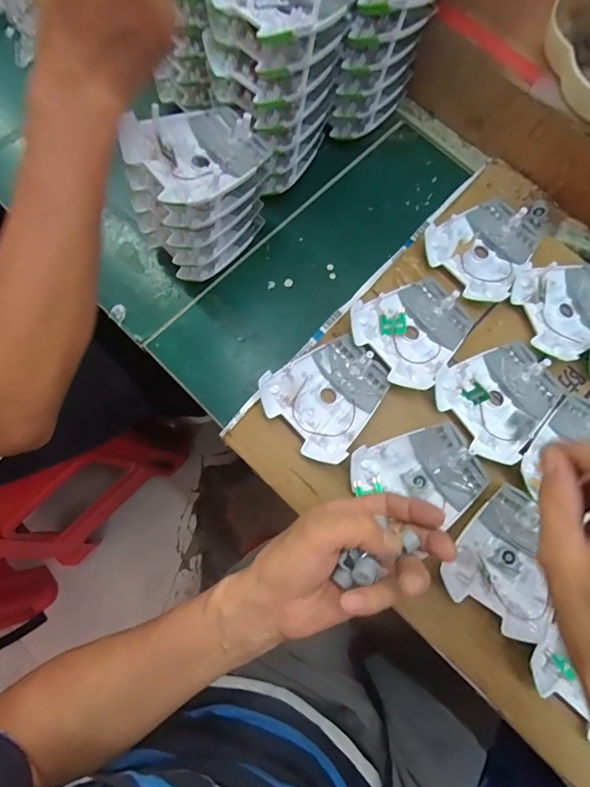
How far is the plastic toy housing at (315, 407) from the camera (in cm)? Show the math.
Edges: (300, 453), (387, 373)
Actual span ≈ 11.0 cm
Span in the image = √((387 - 300)² + (453 - 373)²) = 118 px
Focal length ≈ 440 px
Depth = focal length · actual span / span in the image = 440 · 11.0 / 118 = 41.0 cm
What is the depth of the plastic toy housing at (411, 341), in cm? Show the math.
Edges: (358, 301), (434, 385)
Actual span ≈ 11.0 cm
Span in the image = √((434 - 358)² + (385 - 301)²) = 113 px
Depth = focal length · actual span / span in the image = 440 · 11.0 / 113 = 42.8 cm
